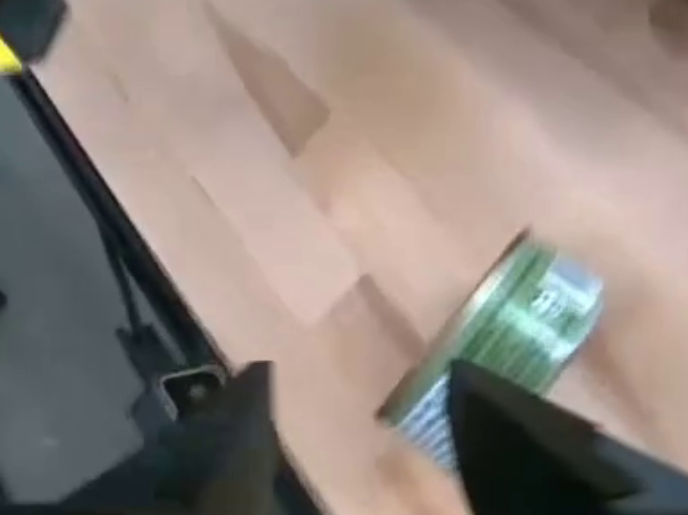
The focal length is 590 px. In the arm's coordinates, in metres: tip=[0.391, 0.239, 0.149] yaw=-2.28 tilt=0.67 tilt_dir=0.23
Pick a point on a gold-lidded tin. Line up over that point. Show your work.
Gold-lidded tin: at (503, 336)
Going straight down, the gripper lands at: (486, 353)
Offset right in the picture ≈ 0.005 m
Offset up in the picture ≈ 0.005 m
Picture right, in the arm's axes = (cos(yaw), sin(yaw)) = (cos(-2.28), sin(-2.28)) = (-0.651, -0.759)
Picture up, in the arm's axes = (-sin(yaw), cos(yaw)) = (0.759, -0.651)
Move = offset right × picture right + offset up × picture up = 0.005 × (-0.651, -0.759) + 0.005 × (0.759, -0.651) = (0.001, -0.007) m
Goal = tip + move = (0.391, 0.239) + (0.001, -0.007) = (0.392, 0.232) m
Length of the move = √(0.001² + (-0.007)²) = 0.007 m
Lined up before the move (within 0.02 m)? 0.007 < 0.02, so yes
